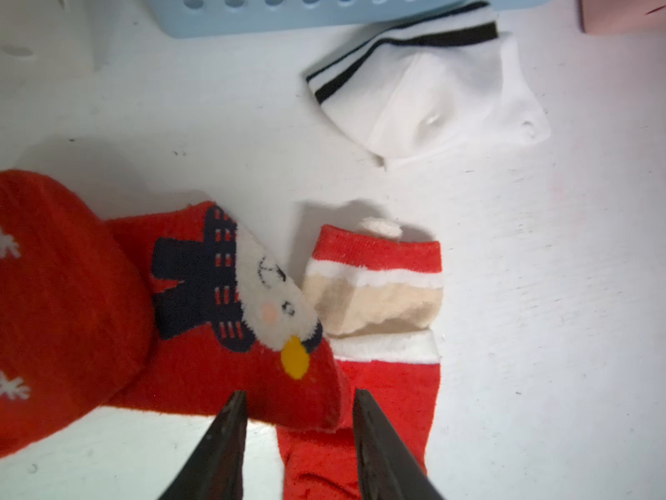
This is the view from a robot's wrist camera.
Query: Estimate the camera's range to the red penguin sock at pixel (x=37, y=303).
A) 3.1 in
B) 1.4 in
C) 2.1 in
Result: A
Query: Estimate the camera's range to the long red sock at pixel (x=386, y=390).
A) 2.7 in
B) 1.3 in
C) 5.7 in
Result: C
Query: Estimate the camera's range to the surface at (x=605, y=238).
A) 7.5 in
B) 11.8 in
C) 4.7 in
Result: A
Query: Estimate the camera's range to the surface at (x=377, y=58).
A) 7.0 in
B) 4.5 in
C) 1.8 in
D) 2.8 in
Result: B
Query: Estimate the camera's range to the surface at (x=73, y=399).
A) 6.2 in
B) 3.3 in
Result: B
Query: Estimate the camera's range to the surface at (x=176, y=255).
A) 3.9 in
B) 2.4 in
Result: A
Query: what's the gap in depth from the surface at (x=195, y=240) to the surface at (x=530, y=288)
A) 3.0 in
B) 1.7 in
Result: A
